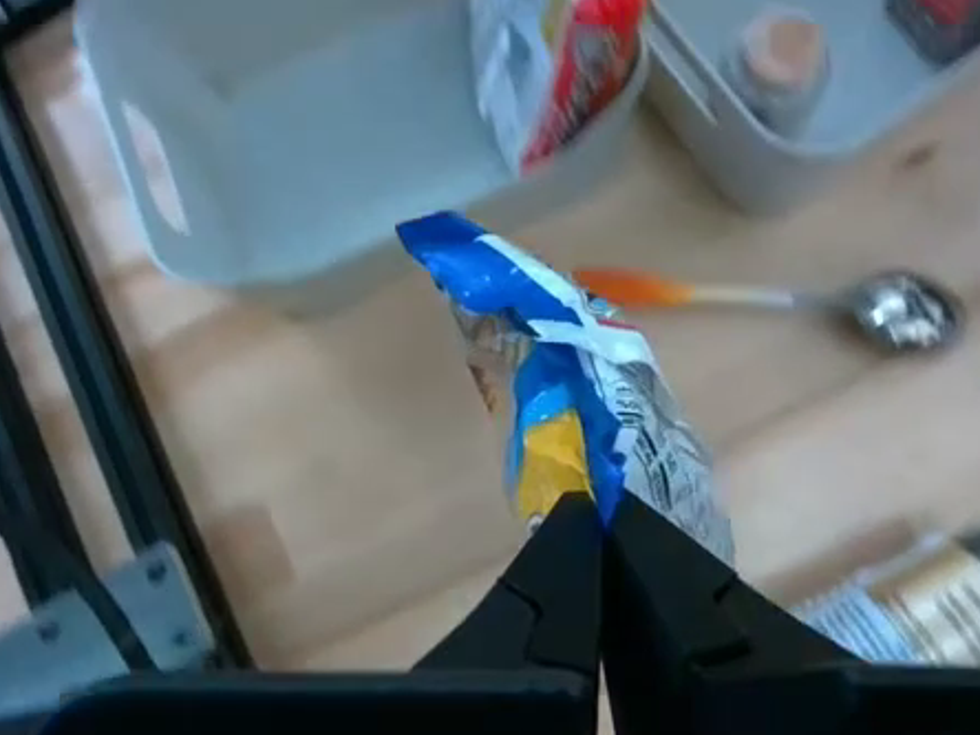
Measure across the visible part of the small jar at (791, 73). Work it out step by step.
Real size ~ 3.7 cm
Opposite edges: (739, 40), (821, 92)
Size in the image = sqrt((821 - 739)**2 + (92 - 40)**2) = 97 px
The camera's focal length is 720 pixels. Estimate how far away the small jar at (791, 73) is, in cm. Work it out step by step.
Depth = focal length * real size / size in the image = 720 * 3.7 / 97 = 27.5 cm
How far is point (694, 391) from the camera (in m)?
0.31
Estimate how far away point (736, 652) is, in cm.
6.1
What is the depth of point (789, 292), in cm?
31.2
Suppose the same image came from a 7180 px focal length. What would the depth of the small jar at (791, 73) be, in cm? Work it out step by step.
Depth = focal length * real size / size in the image = 7180 * 3.7 / 97 = 273.9 cm
